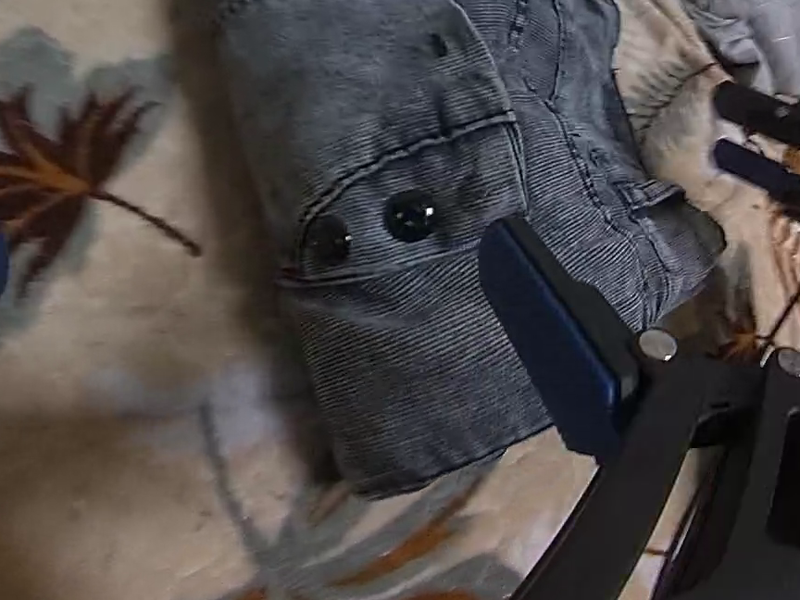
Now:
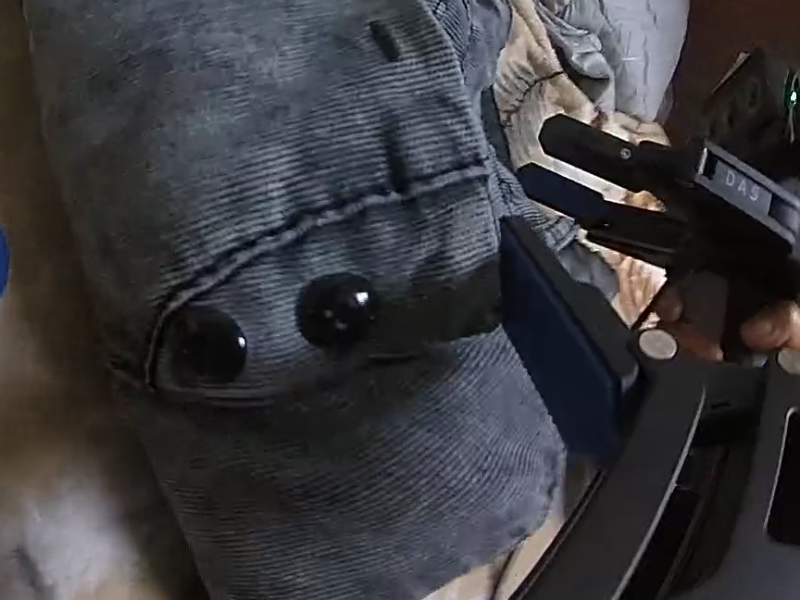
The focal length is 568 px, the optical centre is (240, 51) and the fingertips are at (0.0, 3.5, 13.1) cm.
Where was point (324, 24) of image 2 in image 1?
[404, 40]
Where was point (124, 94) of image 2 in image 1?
[281, 100]
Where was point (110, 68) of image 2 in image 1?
[271, 85]
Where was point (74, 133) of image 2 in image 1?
[255, 130]
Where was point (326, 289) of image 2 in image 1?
[401, 200]
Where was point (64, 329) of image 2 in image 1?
[251, 264]
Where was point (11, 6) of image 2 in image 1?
[211, 60]
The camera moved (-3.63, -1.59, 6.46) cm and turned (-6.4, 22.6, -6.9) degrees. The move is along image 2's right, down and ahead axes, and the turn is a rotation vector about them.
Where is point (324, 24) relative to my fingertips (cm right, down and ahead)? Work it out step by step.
Same point in image 1: (404, 40)
Lens distortion: small
With the camera's turn undone = (404, 40) rotated by (6.4, -22.6, 6.9) degrees = (180, -17)
Shift in x = 180 - 324 = -144 px
Pixels from centre = 180 - 240 = -60 px
Depth = (focal length × move right - pixels from centre × move ahead) / shift = (568 × (-3.63) - (-60) × 6.46) / (-144) = (-2061.84 - (-387.6)) / (-144) = -1674.24 / (-144) = 11.6 cm
Right of the camera = (x - centre x) × depth / focal length = (324 - 240) × 11.6 / 568 = 1.7 cm
Down from the camera = (y - centre y) × depth / focal length = (24 - 51) × 11.6 / 568 = -0.6 cm
From the fingertips = (right, down, depth) - fingertips = (1.7, -0.6, 11.6) - (0.0, 3.5, 13.1) = (1.7, -4.1, -1.5) cm
Between the fingers? no
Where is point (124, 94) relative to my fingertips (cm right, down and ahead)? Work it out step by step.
Same point in image 1: (281, 100)
Lens distortion: small
With the camera's turn undone = (281, 100) rotated by (6.4, -22.6, 6.9) degrees = (48, 27)
Shift in x = 48 - 124 = -76 px
Pixels from centre = 48 - 240 = -192 px
Depth = (focal length × move right - pixels from centre × move ahead) / shift = (568 × (-3.63) - (-192) × 6.46) / (-76) = (-2061.84 - (-1240.32)) / (-76) = -821.52 / (-76) = 10.8 cm
Right of the camera = (x - centre x) × depth / focal length = (124 - 240) × 10.8 / 568 = -2.2 cm
Down from the camera = (y - centre y) × depth / focal length = (94 - 51) × 10.8 / 568 = 0.8 cm
From the fingertips = (right, down, depth) - fingertips = (-2.2, 0.8, 10.8) - (0.0, 3.5, 13.1) = (-2.2, -2.7, -2.3) cm
Between the fingers? no
